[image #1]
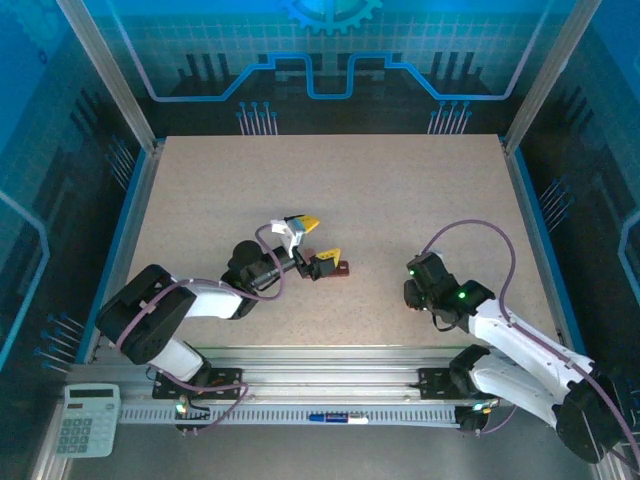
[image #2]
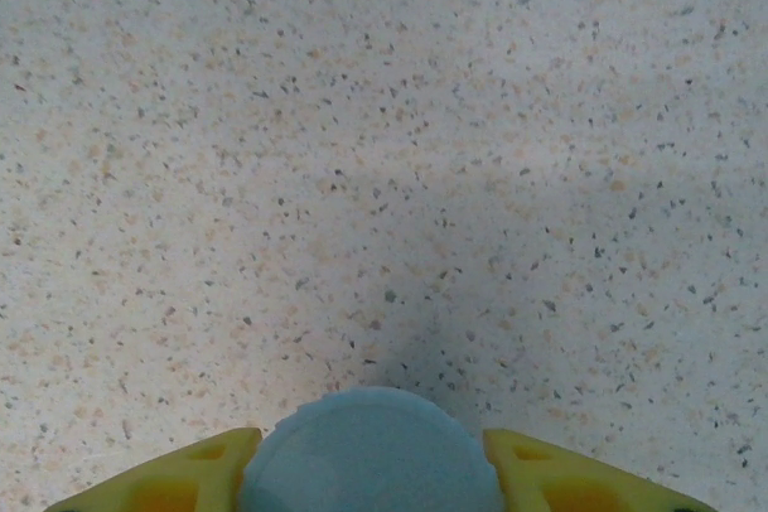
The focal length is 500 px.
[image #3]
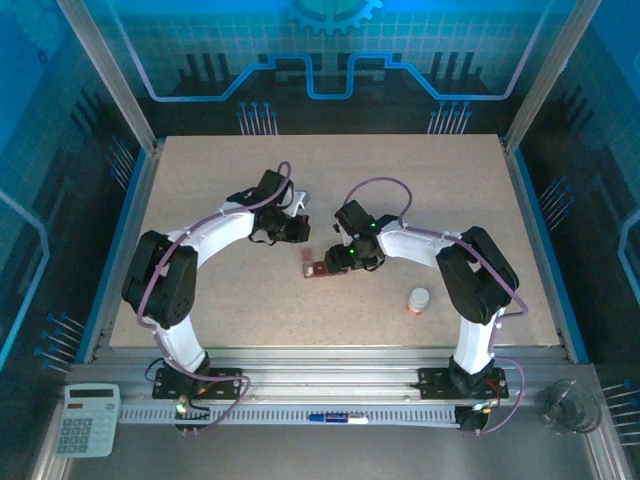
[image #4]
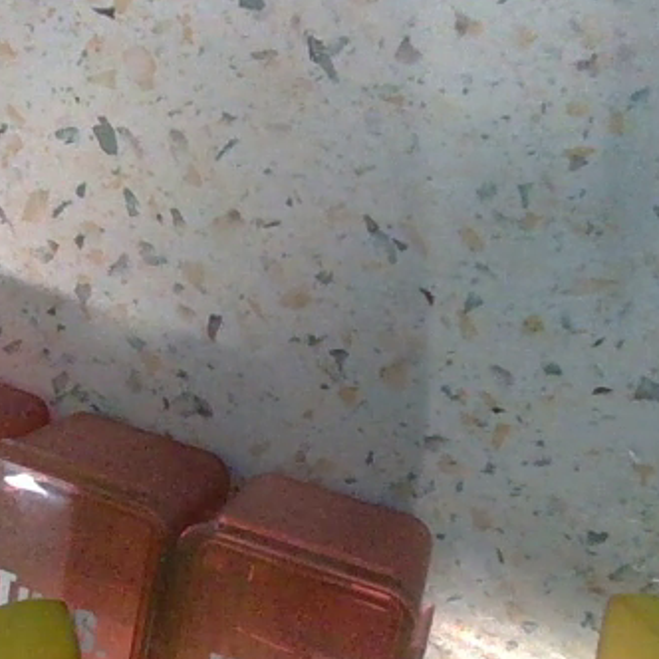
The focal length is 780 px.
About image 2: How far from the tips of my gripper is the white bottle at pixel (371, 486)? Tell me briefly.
My estimate: 2.1cm.
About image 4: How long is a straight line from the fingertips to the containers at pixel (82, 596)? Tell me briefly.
About 3.0cm from the containers at pixel (82, 596).
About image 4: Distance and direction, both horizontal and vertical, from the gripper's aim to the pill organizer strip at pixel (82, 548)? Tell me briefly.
Slide 2.9cm left and 1.2cm up.
